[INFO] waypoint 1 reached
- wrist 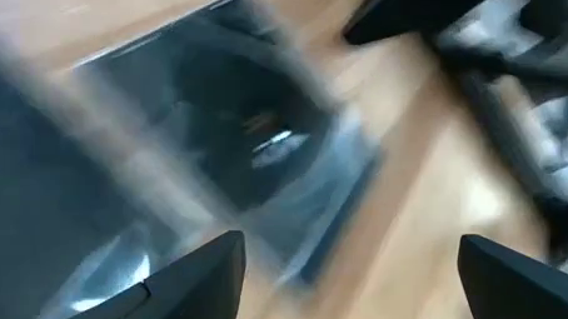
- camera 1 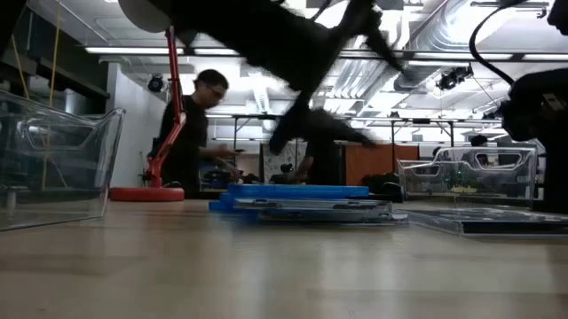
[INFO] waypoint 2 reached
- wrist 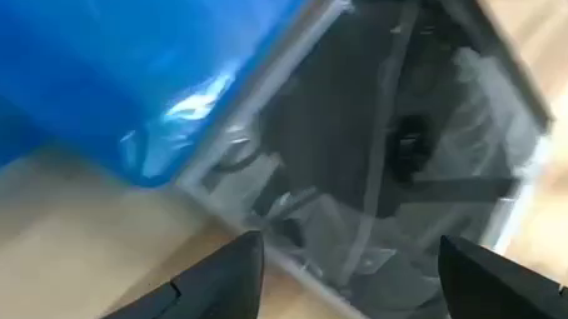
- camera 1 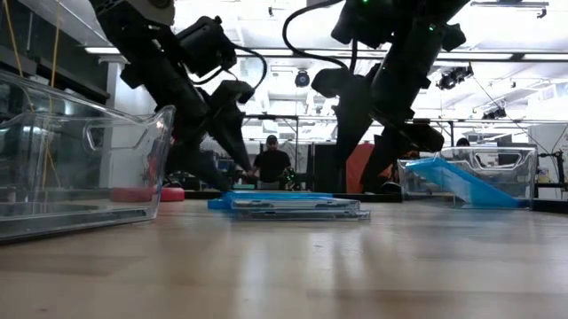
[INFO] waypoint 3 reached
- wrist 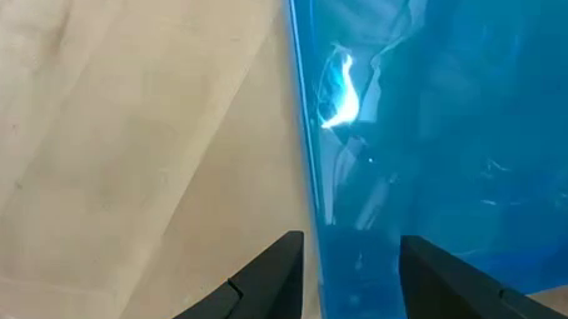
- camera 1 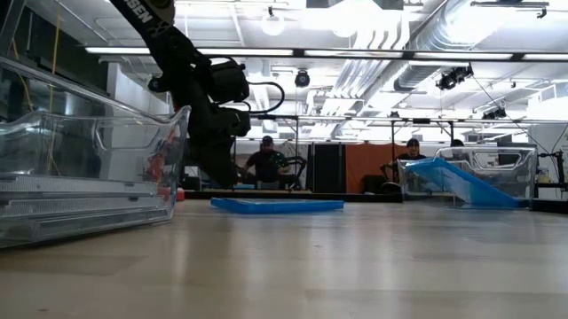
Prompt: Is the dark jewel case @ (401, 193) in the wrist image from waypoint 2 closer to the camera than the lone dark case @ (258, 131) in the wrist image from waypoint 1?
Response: yes

